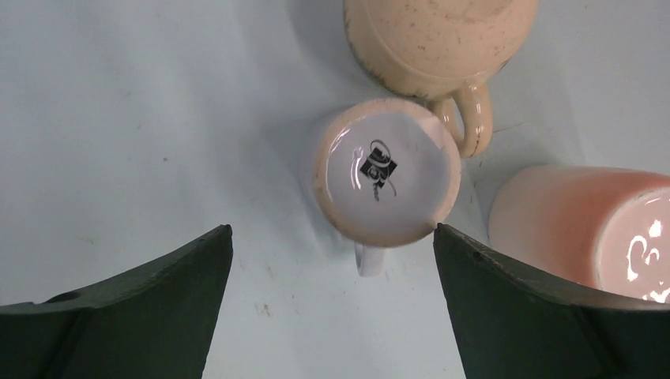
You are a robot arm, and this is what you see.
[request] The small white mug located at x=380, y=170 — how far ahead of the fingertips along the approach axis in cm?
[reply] 2.6 cm
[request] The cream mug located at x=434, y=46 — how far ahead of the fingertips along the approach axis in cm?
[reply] 7.1 cm
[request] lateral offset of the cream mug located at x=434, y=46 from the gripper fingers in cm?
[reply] 4.7 cm to the right
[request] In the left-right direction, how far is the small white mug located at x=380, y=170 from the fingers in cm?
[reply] 2.1 cm to the right
